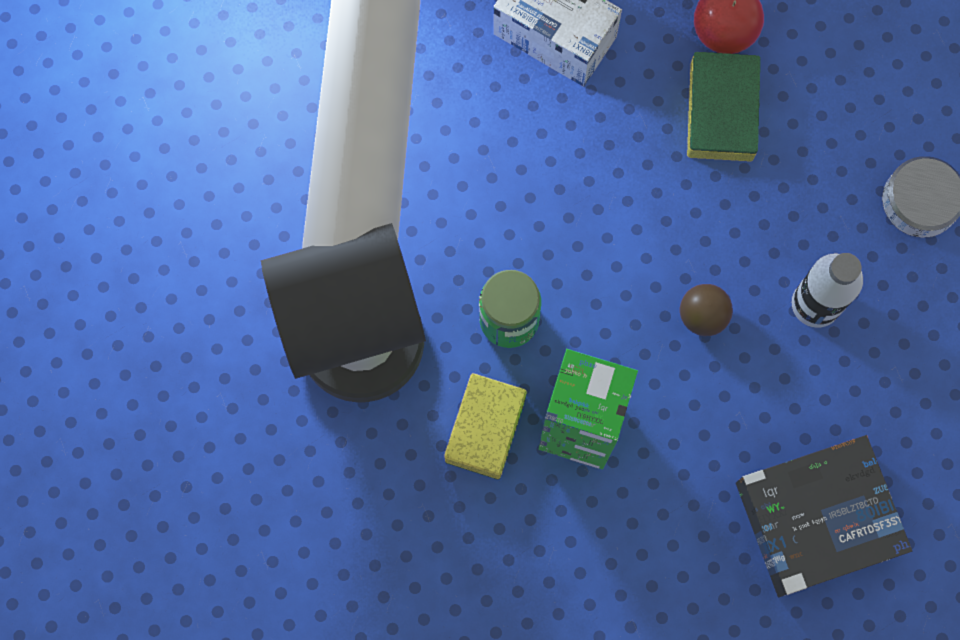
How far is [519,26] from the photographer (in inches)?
70.25

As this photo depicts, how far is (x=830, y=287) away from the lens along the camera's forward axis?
165.2 centimetres

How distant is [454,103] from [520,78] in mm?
80

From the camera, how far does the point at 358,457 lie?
1.740 meters

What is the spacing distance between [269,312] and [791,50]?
0.659 m

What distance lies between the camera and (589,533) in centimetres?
172.1

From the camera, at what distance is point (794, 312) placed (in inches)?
69.80

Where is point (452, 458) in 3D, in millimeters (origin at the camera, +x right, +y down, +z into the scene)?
(-29, 145, 1699)

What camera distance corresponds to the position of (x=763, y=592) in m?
1.706

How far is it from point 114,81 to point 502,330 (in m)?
0.542

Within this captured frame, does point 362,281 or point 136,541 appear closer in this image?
point 362,281

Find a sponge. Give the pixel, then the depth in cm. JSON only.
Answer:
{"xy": [724, 106], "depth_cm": 179.5}

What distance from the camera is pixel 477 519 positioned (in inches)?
67.89

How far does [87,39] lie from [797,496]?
94.0 cm

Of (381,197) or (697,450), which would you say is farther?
(697,450)

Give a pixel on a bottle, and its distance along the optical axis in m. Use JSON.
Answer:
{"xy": [828, 289], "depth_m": 1.655}

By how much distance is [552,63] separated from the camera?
182.5 cm

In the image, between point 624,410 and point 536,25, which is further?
point 536,25

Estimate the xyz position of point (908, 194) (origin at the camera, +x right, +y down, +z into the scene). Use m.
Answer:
(0.467, -0.137, 1.768)
